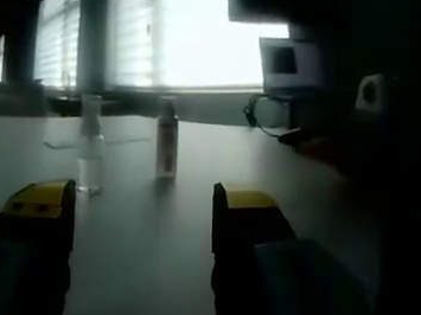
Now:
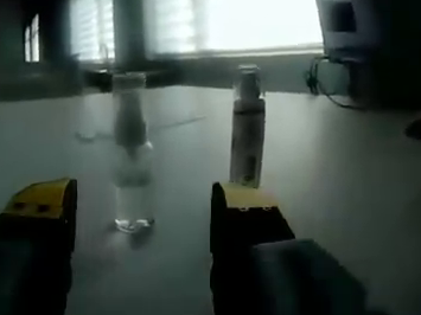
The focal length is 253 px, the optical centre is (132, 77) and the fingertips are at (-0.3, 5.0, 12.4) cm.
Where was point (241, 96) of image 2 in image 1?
[162, 115]
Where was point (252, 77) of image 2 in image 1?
[170, 106]
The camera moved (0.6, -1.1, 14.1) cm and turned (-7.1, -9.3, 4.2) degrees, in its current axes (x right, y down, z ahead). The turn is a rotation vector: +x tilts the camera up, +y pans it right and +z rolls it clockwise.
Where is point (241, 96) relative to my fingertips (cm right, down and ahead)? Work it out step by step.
Match in image 1: (162, 115)
Lens distortion: too large to triangulate
Depth ≈ 20.8 cm
Right of the camera ≈ 9.6 cm
Down from the camera ≈ 1.7 cm
From the fingertips = (right, down, depth) − fingertips = (9.6, 1.7, 20.8) − (-0.3, 5.0, 12.4) = (9.9, -3.3, 8.4) cm
Is that point where the fingertips would close? no
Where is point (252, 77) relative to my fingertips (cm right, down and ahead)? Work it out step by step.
Match in image 1: (170, 106)
Lens distortion: too large to triangulate
Depth ≈ 20.5 cm
Right of the camera ≈ 10.5 cm
Down from the camera ≈ 0.0 cm
From the fingertips = (right, down, depth) − fingertips = (10.5, 0.0, 20.5) − (-0.3, 5.0, 12.4) = (10.8, -5.0, 8.1) cm
Is that point where the fingertips would close? no
